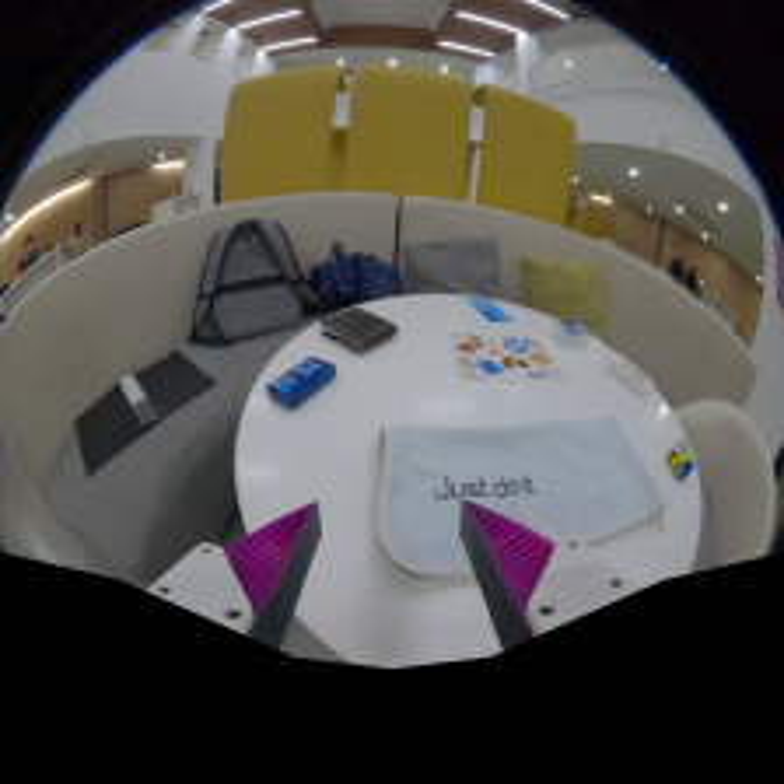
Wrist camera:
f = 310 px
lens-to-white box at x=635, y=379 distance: 0.494 m
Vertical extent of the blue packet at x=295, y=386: 0.023 m
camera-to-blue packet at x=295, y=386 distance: 0.401 m
